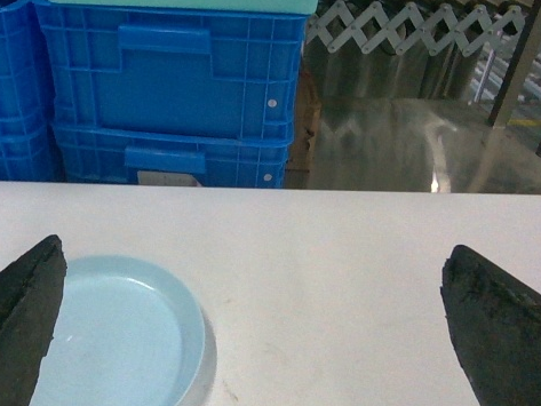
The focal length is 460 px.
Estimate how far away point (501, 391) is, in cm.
8.2
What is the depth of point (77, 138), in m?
0.60
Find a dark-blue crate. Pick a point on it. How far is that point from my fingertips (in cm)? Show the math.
Where the fingertips would meet: at (253, 254), depth ≈ 10.1 cm
Dark-blue crate: at (134, 69), depth ≈ 54.5 cm
Ahead = object depth − fingertip depth = 54.5 − 10.1 = 44.4 cm
Right of the fingertips ≈ -10.2 cm
Down from the fingertips ≈ -12.0 cm
Total distance = √(ahead² + right² + down²) = √(44.4² + (-10.2)² + (-12.0)²) = 47.1 cm
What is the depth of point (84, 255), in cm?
46.4
